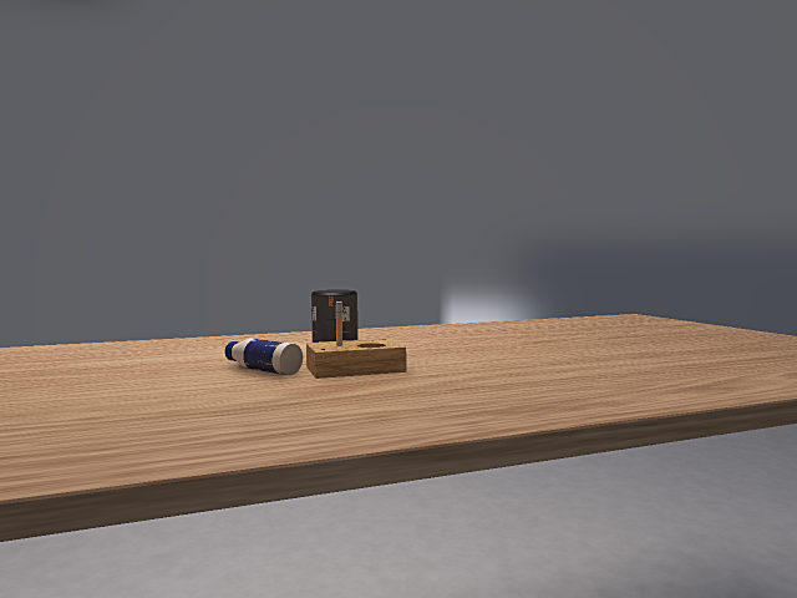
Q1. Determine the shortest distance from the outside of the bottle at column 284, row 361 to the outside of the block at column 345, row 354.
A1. 1 centimeter

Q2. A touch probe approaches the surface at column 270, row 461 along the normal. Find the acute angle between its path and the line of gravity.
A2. 2 degrees

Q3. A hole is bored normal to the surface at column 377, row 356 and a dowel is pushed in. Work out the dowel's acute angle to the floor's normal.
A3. 90 degrees

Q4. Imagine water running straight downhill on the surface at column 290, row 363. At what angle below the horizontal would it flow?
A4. 90 degrees

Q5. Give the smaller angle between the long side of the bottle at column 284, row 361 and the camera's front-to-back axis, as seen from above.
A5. 54 degrees

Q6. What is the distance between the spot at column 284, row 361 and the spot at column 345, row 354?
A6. 9 centimeters

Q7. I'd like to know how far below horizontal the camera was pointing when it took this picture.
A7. 5 degrees

